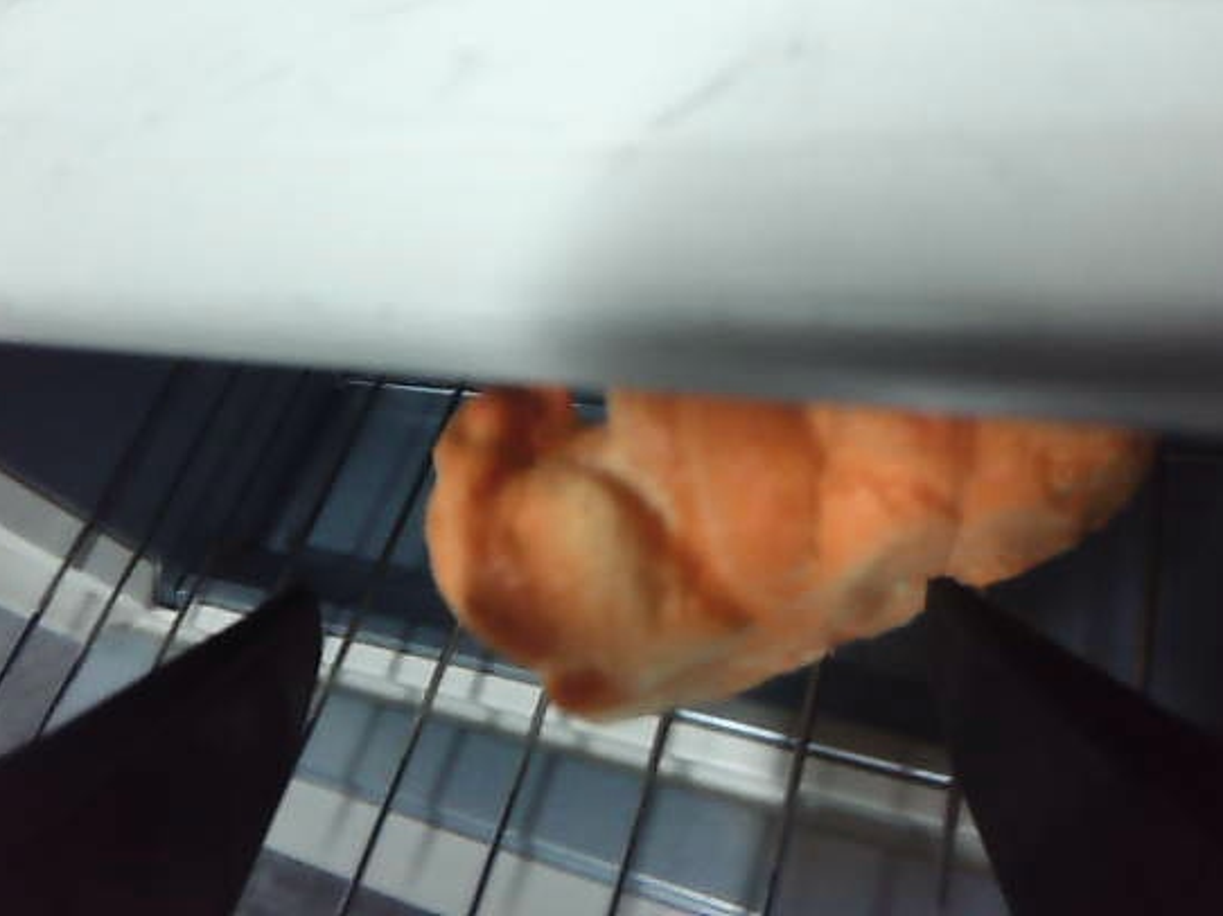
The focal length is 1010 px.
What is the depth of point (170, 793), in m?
0.089
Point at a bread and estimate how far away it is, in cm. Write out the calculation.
Position in the image: (761, 531)
Edge pixels: (426, 544), (1003, 580)
Span in pixels = sqrt((1003 - 426)**2 + (580 - 544)**2) = 578 px
Real span ~ 8.4 cm
Depth = focal length * real span / span in pixels = 1010 * 8.4 / 578 = 14.7 cm
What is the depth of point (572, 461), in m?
0.148
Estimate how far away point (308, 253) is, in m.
0.067
